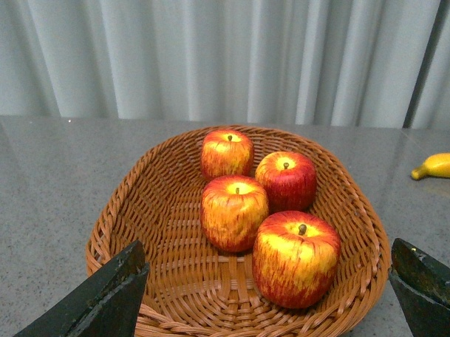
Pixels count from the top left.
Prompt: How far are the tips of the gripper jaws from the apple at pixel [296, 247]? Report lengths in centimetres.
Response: about 10.9 cm

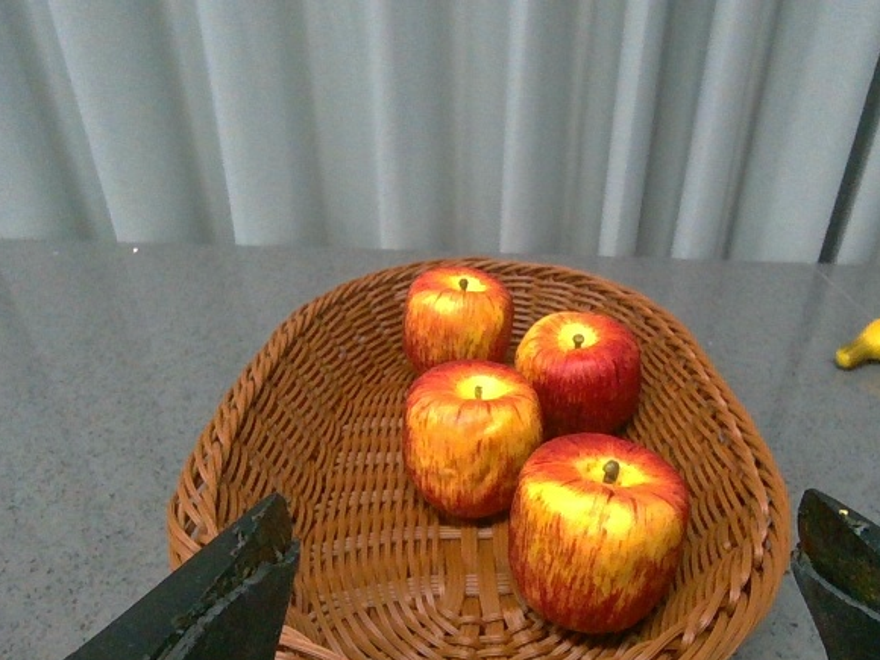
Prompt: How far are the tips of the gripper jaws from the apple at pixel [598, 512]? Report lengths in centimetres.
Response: about 10.9 cm

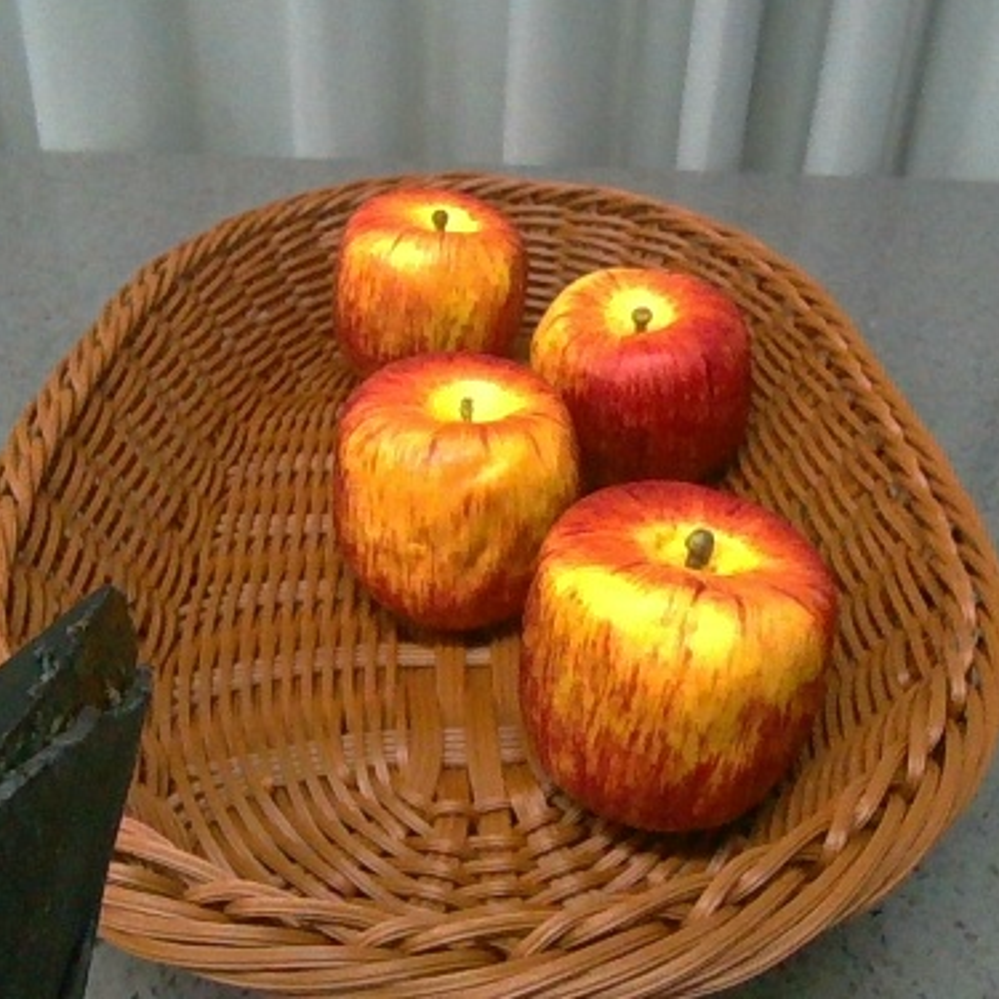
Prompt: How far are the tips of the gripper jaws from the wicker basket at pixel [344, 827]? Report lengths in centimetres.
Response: about 16.2 cm

